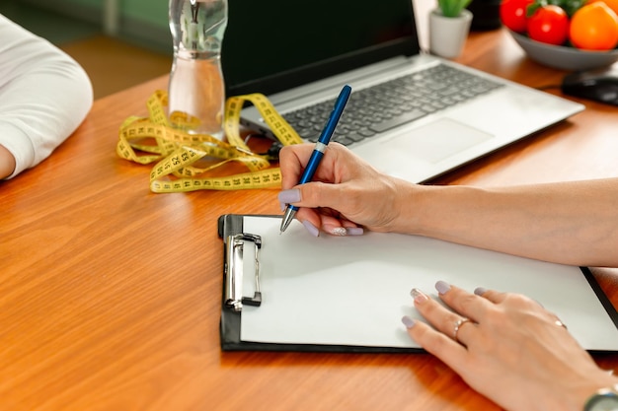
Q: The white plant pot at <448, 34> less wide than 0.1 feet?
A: Nope.
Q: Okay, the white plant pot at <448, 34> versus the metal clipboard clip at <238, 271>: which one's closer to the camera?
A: The metal clipboard clip.
